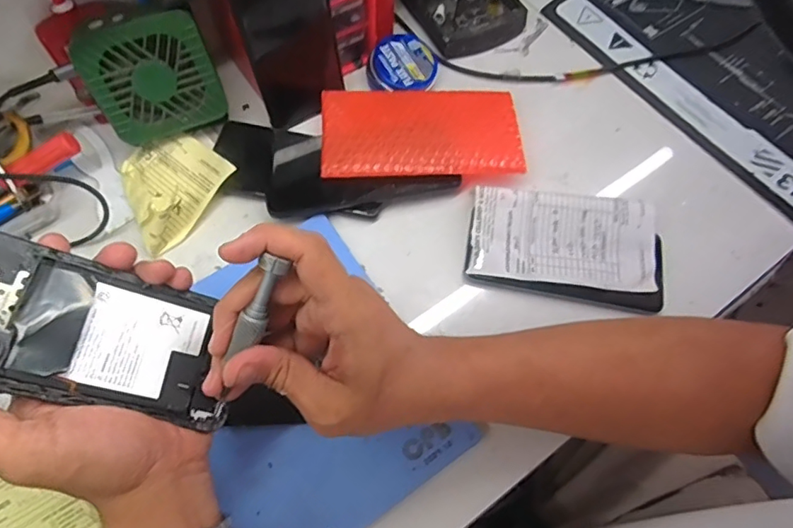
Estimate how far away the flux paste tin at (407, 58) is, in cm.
51.3
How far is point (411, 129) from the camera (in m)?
0.466
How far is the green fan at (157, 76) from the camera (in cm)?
44.1
